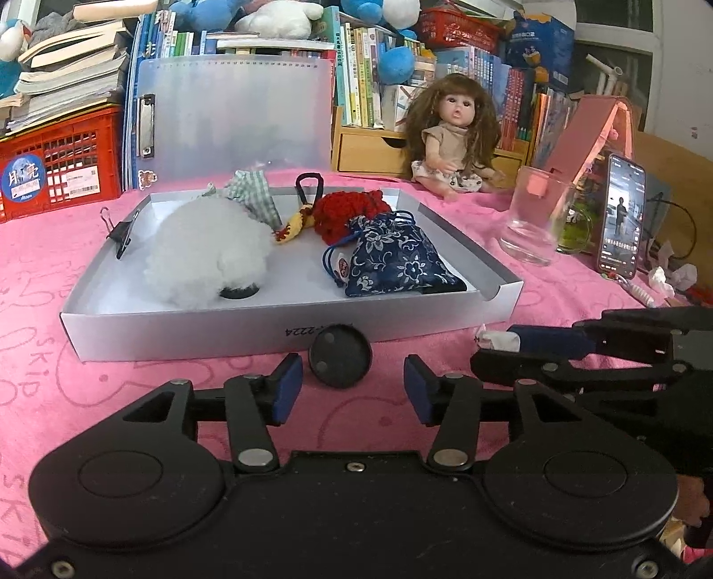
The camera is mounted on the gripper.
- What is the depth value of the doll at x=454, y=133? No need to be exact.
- 0.54 metres
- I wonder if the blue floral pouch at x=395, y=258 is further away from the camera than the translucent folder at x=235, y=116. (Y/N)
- N
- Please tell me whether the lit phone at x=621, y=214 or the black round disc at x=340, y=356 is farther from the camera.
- The lit phone
